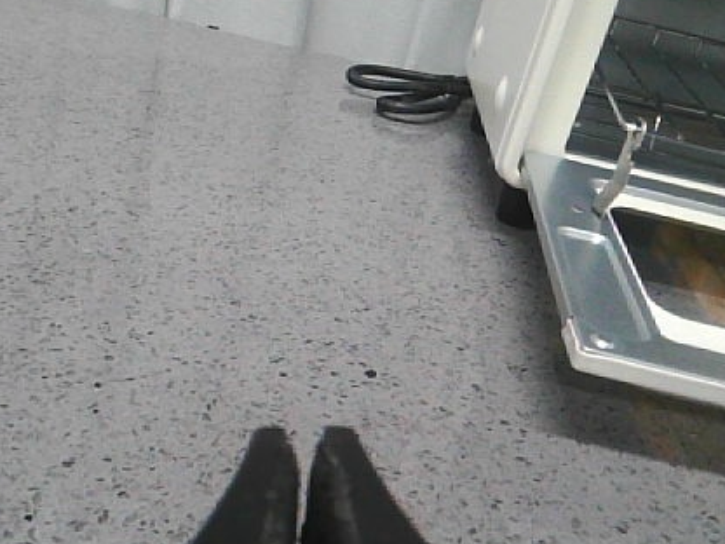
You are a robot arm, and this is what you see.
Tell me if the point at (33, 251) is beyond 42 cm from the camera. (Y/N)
N.
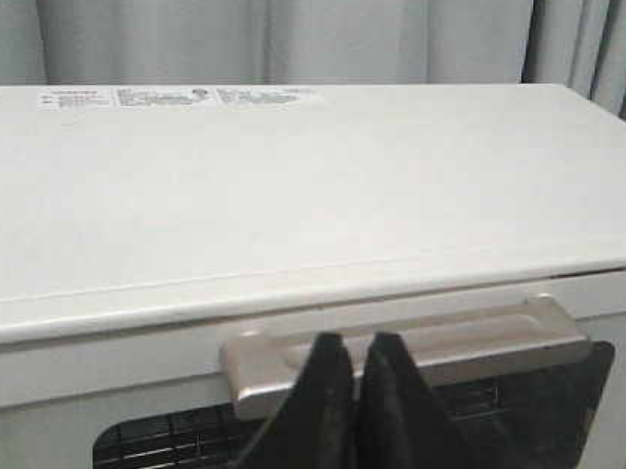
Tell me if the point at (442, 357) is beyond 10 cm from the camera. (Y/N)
Y.
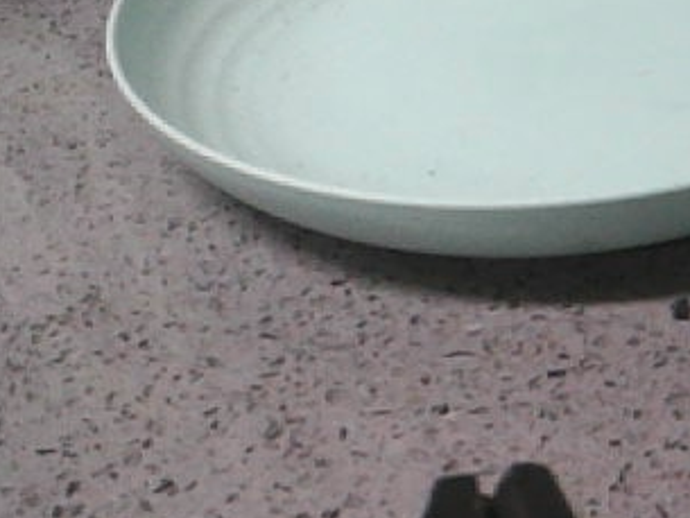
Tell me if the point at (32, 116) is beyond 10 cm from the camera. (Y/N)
Y.
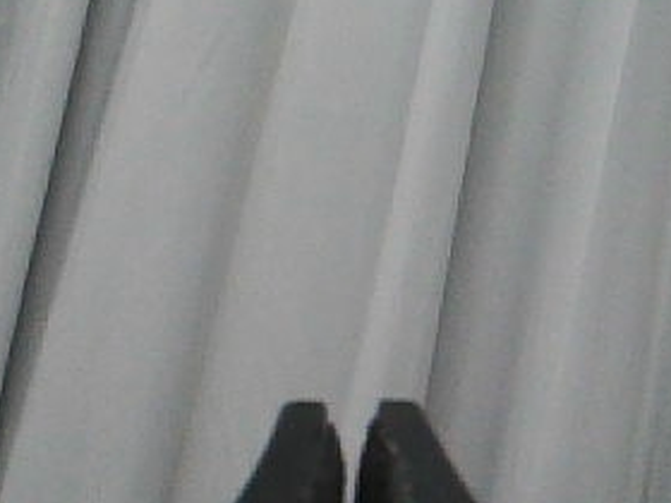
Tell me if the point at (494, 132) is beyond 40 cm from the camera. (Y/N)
Y.
